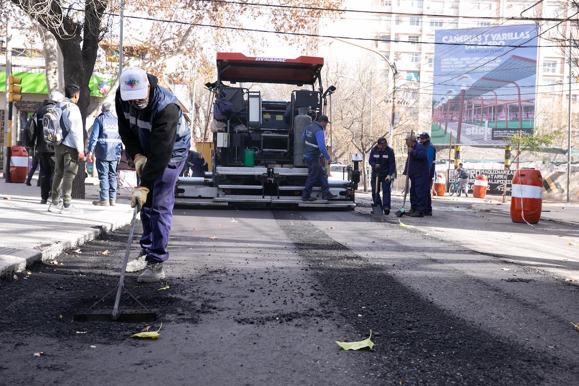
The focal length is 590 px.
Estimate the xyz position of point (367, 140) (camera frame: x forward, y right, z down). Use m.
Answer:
(45.78, 6.06, -4.14)

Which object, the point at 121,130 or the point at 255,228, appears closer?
the point at 121,130

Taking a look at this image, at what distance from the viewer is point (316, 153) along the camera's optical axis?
1238 centimetres

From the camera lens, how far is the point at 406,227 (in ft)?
32.3

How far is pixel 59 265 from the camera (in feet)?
18.1

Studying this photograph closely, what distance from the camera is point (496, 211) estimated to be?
639 inches

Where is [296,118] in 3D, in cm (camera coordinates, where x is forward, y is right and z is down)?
(1304, 16, -165)

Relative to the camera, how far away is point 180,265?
221 inches

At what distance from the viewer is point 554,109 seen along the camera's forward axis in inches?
2987

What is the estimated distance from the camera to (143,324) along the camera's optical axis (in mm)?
3568

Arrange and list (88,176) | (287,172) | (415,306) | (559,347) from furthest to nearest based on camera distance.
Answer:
(88,176), (287,172), (415,306), (559,347)

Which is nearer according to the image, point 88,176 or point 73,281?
point 73,281

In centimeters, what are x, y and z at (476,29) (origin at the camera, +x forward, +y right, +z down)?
(5859, 1870, -1637)

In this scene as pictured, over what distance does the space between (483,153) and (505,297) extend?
68.3 meters

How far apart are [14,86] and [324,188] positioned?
10582 mm

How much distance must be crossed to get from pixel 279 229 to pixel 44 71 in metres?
29.9

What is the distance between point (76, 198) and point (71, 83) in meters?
2.43

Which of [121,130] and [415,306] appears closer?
[415,306]

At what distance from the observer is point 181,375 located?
2725 mm

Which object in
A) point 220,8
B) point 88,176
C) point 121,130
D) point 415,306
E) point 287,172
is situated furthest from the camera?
point 88,176

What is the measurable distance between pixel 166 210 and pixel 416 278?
89.3 inches

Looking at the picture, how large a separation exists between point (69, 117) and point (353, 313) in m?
6.42

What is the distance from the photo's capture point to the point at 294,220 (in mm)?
10750
